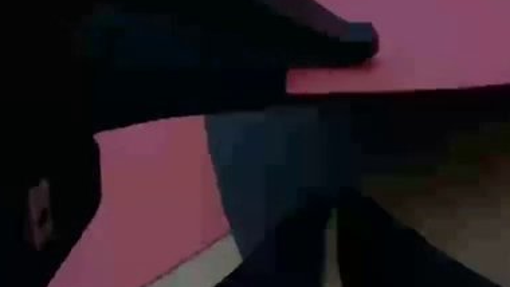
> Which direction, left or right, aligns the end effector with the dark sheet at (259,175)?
left
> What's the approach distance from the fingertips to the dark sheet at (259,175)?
7.9 cm
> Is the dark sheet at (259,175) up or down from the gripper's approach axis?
down
